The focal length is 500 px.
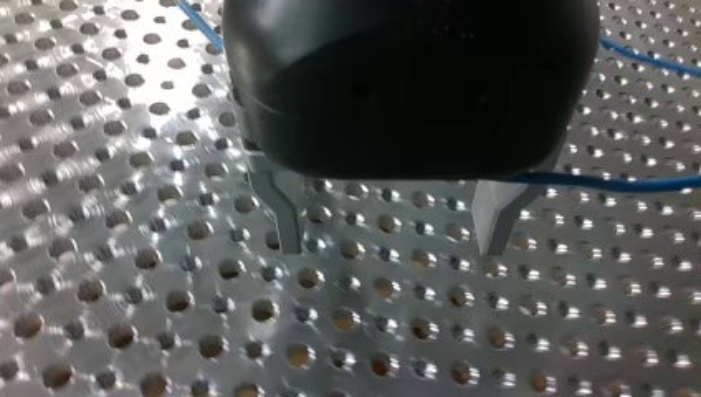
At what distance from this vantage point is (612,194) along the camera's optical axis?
22.9 centimetres

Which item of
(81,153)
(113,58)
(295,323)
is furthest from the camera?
(113,58)

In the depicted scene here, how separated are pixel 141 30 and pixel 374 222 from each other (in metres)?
0.145

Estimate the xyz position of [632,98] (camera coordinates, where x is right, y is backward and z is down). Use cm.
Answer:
(14.7, -26.9, -6.2)

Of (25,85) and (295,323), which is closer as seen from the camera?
(295,323)

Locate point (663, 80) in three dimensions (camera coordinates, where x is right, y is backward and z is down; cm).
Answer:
(17.2, -28.2, -7.5)

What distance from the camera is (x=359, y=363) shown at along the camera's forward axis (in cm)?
17.0

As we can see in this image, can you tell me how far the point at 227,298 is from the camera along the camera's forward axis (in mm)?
174

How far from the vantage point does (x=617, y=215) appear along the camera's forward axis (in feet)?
0.731

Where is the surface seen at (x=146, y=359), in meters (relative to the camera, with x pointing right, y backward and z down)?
(-0.066, -0.159, 0.046)

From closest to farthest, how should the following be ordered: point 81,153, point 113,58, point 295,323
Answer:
point 295,323, point 81,153, point 113,58

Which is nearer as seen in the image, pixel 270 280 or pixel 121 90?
pixel 270 280

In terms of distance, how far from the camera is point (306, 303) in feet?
0.584

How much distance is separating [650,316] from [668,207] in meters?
0.061

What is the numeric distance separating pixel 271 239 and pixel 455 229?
7.4 cm

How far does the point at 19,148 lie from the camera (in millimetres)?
192

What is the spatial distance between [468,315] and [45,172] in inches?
6.54

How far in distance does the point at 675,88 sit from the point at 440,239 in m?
0.182

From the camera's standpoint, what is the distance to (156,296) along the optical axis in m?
0.170

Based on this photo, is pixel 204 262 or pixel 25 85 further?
pixel 25 85

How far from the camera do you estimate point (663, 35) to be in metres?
0.307

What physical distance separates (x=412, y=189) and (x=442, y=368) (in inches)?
2.94

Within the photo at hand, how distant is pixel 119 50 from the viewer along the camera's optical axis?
22.7 cm
